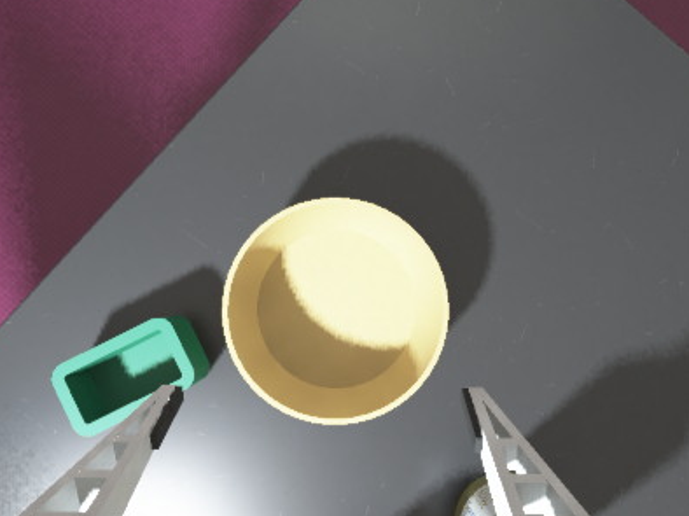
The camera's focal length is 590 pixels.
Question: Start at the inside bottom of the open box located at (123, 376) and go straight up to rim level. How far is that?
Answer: 3.5 cm

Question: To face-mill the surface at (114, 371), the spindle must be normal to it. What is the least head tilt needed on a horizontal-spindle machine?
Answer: 90 degrees

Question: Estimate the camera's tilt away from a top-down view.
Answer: 4 degrees

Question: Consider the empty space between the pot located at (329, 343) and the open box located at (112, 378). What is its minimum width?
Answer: 2.7 cm

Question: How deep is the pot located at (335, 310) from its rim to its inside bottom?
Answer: 5.2 cm

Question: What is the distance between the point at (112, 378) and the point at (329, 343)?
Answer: 14.3 cm

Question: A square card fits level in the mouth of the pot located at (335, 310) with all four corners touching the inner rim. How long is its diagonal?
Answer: 12.5 cm

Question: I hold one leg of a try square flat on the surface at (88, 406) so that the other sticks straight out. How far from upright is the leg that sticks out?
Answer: 89 degrees

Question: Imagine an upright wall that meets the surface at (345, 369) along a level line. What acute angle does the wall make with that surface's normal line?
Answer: 0 degrees

